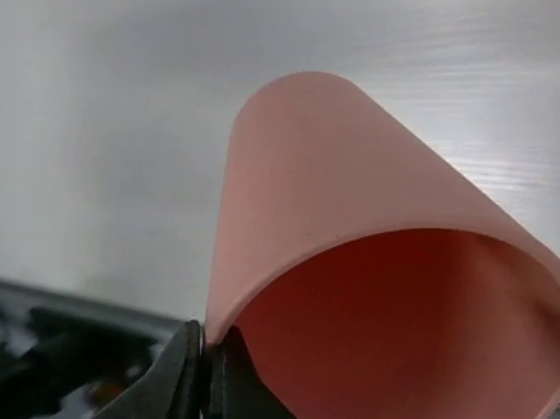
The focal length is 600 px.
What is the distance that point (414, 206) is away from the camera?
0.376 ft

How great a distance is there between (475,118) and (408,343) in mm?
205

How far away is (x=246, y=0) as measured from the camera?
1.317ft

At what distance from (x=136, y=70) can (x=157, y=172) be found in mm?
81

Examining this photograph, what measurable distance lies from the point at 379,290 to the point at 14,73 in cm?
47.4

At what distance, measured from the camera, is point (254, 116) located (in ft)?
0.710

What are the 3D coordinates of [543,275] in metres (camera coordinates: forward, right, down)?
(0.128, 0.055, 0.014)

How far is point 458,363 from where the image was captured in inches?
6.43

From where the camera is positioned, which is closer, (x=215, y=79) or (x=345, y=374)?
(x=345, y=374)

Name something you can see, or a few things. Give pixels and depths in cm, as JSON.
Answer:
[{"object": "cup", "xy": [342, 189], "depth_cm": 12.7}]

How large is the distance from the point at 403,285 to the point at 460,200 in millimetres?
73

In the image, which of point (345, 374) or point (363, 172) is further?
point (345, 374)

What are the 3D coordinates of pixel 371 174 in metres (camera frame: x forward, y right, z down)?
(0.133, 0.020, -0.007)

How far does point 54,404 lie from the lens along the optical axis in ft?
1.809

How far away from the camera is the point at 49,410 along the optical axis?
0.546 metres

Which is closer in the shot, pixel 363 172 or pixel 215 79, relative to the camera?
pixel 363 172

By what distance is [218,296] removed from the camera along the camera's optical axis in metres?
0.126

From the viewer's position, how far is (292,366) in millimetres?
178
